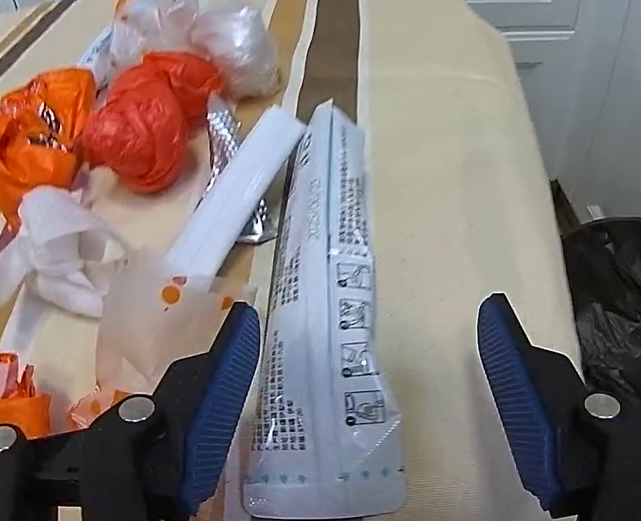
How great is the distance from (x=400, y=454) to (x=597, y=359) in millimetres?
427

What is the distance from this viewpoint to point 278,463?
12.4 cm

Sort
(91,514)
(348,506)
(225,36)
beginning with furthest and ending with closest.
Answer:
(225,36), (348,506), (91,514)

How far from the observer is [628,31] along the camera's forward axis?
0.506m

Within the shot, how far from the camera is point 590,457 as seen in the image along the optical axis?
66mm

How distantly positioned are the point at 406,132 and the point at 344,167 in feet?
0.222

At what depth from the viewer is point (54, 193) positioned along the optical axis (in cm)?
16.6

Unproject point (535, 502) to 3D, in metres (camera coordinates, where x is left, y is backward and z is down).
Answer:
(-0.056, -0.114, 0.069)

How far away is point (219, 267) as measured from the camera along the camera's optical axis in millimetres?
169

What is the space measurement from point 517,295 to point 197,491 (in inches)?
4.79

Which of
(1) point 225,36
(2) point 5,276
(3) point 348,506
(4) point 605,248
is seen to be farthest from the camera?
(4) point 605,248

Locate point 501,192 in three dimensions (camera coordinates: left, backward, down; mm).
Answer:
(-72, -185, -26)

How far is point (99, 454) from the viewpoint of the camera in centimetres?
7.0

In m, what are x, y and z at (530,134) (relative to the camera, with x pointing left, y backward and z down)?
(-0.102, -0.218, -0.060)

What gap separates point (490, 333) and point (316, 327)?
4.7 centimetres

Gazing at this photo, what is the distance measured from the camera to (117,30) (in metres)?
0.240

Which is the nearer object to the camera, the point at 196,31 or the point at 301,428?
the point at 301,428

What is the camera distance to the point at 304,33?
0.943 ft

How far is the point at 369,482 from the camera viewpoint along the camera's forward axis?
0.395 feet

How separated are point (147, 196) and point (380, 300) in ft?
0.370

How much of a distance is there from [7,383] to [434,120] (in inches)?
8.04

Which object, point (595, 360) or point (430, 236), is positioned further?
point (595, 360)

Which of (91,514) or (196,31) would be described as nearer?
(91,514)
